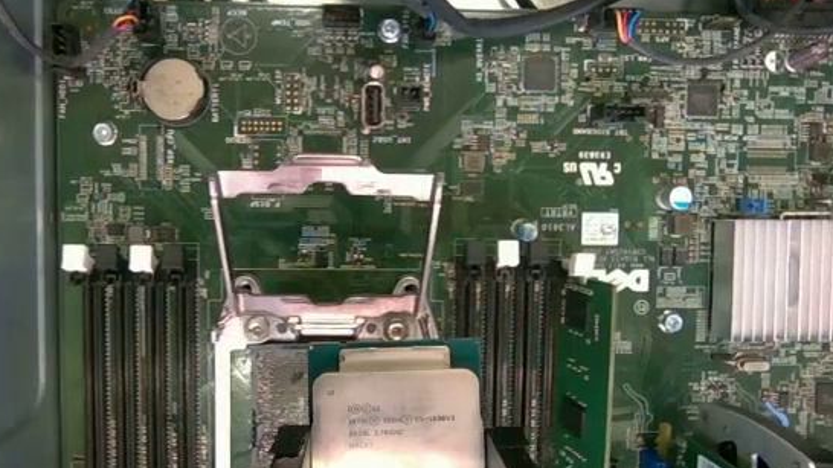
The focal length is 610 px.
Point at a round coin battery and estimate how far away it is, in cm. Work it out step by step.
Position in the image: (173, 89)
Opposite edges: (149, 65), (199, 115)
Size in pixels = sqrt((199 - 149)^2 + (115 - 65)^2) = 71 px
Actual size ≈ 2.3 cm
Depth = focal length * actual size / size in pixels = 610 * 2.3 / 71 = 19.8 cm
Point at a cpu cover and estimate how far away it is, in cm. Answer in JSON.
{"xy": [324, 325], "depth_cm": 19.7}
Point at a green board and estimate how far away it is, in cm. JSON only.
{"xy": [493, 118], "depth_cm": 20.7}
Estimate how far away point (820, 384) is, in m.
0.215
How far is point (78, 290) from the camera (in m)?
0.200
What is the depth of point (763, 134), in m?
0.211
